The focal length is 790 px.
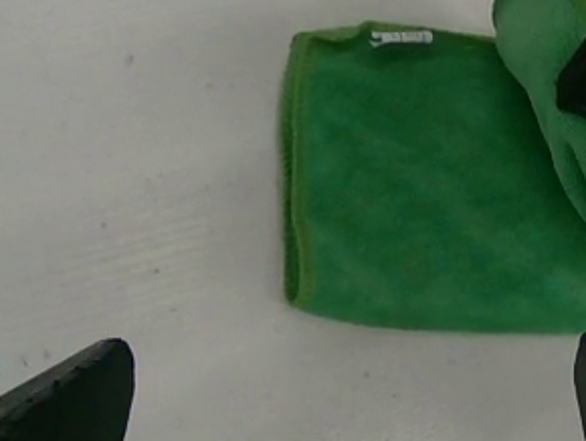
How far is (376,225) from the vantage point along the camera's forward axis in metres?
0.354

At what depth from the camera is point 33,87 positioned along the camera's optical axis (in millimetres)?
337

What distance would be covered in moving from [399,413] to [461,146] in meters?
0.127

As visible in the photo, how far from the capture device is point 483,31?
1.280 ft

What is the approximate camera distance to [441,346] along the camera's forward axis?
0.358m

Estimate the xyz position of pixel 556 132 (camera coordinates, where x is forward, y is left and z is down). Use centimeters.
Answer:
(29.0, -10.0, -3.4)

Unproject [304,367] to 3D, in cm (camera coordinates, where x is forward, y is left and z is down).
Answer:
(34.3, -0.5, 6.3)

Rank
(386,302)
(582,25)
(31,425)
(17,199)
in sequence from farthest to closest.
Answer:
1. (386,302)
2. (17,199)
3. (582,25)
4. (31,425)

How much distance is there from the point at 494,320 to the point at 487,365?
21mm

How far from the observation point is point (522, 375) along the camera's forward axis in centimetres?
36.5

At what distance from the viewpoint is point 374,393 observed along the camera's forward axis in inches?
13.70

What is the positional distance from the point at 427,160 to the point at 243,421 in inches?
5.58

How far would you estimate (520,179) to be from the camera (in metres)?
0.369

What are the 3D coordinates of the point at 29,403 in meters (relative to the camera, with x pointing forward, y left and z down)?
(0.113, 0.036, 0.025)

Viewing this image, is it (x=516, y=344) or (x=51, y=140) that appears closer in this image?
(x=51, y=140)

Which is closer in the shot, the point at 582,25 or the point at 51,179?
the point at 582,25

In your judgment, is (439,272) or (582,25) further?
(439,272)

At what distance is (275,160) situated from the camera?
355 millimetres

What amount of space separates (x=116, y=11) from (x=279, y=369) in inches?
6.64

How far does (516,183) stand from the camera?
1.211 ft

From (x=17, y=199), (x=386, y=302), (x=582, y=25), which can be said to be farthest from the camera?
(x=386, y=302)

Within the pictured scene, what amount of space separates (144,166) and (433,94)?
0.136 meters

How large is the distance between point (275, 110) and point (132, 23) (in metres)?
0.071
